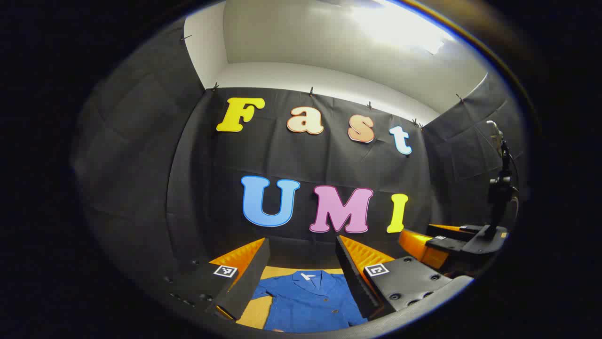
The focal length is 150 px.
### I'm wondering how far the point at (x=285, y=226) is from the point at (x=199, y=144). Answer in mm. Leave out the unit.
813

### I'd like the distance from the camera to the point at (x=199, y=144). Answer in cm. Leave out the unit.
83.2

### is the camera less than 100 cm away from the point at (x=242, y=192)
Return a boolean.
True

